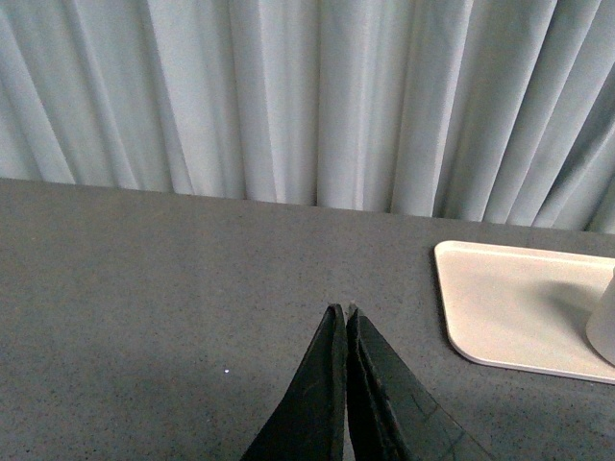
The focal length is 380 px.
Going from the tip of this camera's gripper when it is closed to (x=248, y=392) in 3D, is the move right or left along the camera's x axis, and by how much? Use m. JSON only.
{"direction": "left", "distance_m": 0.063}

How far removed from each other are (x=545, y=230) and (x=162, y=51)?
0.654 m

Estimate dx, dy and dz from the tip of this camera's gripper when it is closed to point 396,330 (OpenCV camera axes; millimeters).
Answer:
(90, 83, 321)

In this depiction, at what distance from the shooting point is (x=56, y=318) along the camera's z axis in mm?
431

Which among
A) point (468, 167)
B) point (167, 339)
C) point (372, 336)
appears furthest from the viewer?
point (468, 167)

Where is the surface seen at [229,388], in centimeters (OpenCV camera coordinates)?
(-7.2, 14.1, 35.4)

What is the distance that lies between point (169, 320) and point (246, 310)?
0.283 feet

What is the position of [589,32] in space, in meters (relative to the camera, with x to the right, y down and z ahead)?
(0.339, -0.245, 0.457)

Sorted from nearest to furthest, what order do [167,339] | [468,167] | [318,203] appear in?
[167,339]
[468,167]
[318,203]

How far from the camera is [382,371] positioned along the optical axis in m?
0.073

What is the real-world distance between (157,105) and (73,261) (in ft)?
0.905

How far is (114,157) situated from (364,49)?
1.533 feet

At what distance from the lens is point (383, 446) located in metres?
0.065

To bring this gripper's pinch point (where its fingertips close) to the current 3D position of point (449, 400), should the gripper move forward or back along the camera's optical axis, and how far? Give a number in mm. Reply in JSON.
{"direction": "forward", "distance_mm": 246}

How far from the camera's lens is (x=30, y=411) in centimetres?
33.1

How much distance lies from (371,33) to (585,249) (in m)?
0.450

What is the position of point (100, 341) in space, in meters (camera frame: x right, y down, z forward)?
(-0.218, 0.111, 0.402)

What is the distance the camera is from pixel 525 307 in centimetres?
45.8

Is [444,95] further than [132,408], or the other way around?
[444,95]

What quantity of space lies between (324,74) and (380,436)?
561 mm

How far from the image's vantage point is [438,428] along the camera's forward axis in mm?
60

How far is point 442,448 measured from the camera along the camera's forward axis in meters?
0.057

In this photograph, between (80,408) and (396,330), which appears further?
(396,330)

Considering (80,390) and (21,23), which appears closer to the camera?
(80,390)

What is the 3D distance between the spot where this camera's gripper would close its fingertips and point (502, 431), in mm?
305

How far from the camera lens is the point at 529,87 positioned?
0.504 meters

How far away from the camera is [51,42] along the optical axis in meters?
0.589
